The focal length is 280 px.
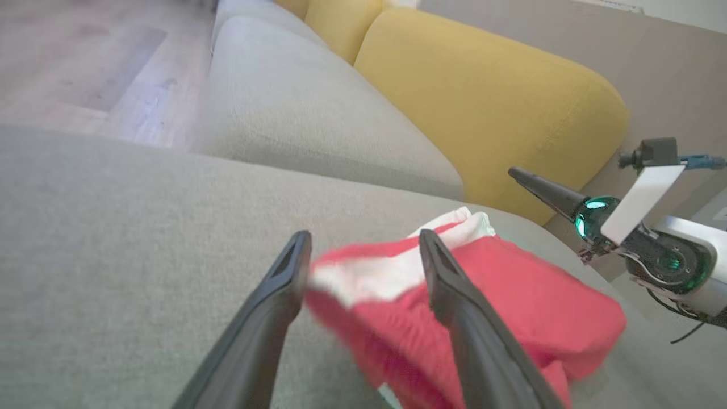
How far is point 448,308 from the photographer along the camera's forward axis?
0.081 metres

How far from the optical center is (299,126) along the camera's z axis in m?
0.461

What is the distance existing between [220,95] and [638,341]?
74.5 centimetres

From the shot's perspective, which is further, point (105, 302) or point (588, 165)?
point (588, 165)

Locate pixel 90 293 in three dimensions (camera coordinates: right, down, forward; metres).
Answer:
(-0.122, 0.034, 0.119)

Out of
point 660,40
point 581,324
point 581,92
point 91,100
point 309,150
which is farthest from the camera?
point 91,100

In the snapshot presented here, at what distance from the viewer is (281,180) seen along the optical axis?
27.4cm

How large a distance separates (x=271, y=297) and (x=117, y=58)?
5.304ft

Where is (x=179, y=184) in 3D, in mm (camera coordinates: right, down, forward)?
(-134, -24, 201)

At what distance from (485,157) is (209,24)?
2.592m

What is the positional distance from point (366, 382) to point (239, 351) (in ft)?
0.333

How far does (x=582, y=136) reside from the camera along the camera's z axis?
1.982 ft

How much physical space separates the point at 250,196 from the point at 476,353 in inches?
8.04

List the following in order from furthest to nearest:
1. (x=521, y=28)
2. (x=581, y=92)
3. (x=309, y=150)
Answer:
(x=521, y=28), (x=581, y=92), (x=309, y=150)

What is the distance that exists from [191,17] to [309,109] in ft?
8.132

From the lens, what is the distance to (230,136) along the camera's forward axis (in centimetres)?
42.3

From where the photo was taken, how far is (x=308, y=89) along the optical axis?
58.8 centimetres

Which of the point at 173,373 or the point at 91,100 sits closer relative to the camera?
the point at 173,373

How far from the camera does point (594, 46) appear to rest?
2.600 feet

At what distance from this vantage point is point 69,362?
3.85 inches

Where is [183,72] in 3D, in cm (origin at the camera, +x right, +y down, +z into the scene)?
(-85.7, -68.8, 129.1)

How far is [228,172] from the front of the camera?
24.0cm

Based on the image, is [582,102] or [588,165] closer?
[582,102]
